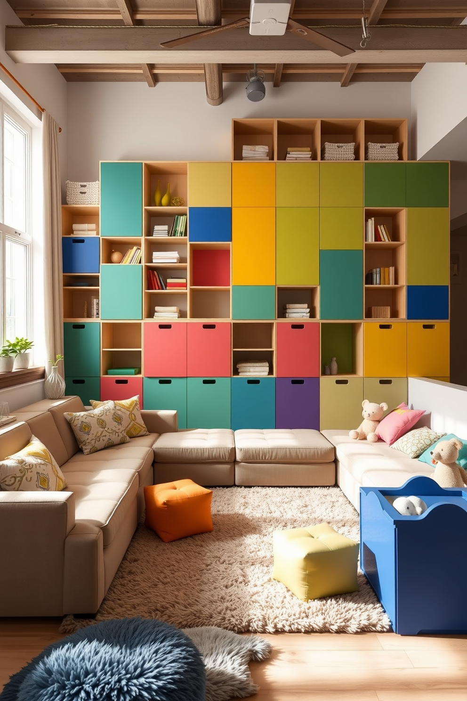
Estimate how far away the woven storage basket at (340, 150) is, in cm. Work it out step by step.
Opposite edges: (321, 151), (354, 152)
Real size ≈ 29.8 cm
Size in the image = √((354 - 321)² + (152 - 151)²) = 33 px
Focal length ≈ 500 px
Distance from the camera = focal length × real size / size in the image = 500 × 29.8 / 33 = 451.5 cm
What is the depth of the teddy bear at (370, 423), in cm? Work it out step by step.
Opposite edges: (374, 402), (362, 439)
Real size ≈ 29.7 cm
Size in the image = √((374 - 362)² + (439 - 402)²) = 39 px
Distance from the camera = focal length × real size / size in the image = 500 × 29.7 / 39 = 380.8 cm
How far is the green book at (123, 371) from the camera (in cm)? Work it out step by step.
Opposite edges: (107, 371), (140, 371)
Real size ≈ 30.4 cm
Size in the image = 140 - 107 = 33 px
Distance from the camera = focal length × real size / size in the image = 500 × 30.4 / 33 = 460.6 cm
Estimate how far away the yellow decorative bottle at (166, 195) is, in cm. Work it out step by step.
Opposite edges: (168, 183), (164, 206)
Real size ≈ 21.4 cm
Size in the image = √((168 - 164)² + (206 - 183)²) = 23 px
Distance from the camera = focal length × real size / size in the image = 500 × 21.4 / 23 = 465.2 cm
